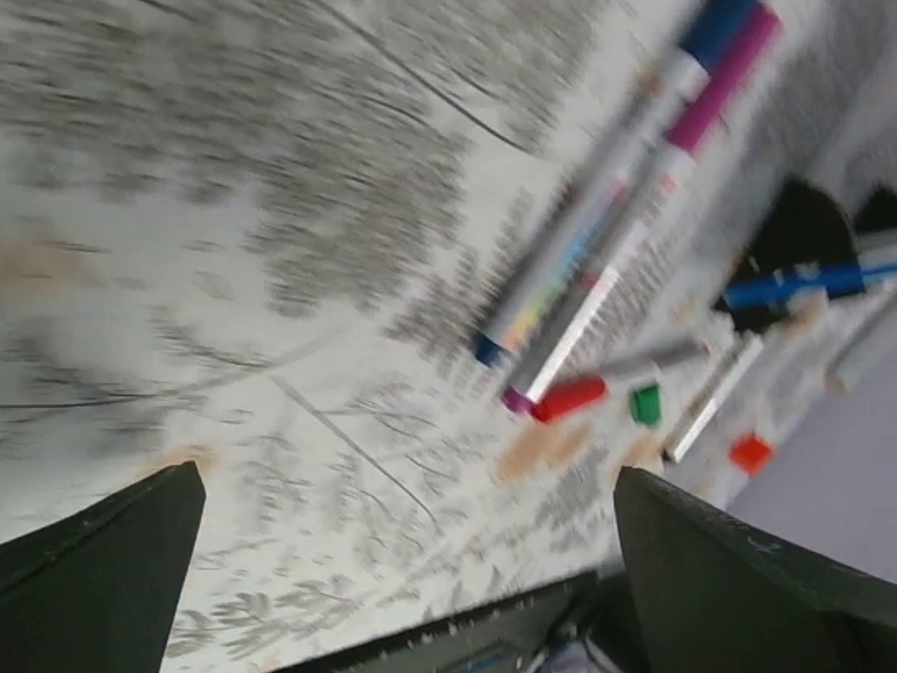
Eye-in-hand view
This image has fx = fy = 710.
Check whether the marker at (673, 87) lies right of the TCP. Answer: yes
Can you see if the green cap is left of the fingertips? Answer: no
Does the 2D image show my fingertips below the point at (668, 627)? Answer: No.
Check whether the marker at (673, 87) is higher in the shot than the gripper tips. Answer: Yes.
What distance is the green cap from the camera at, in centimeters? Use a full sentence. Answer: From the lens, the green cap is about 35.2 centimetres away.
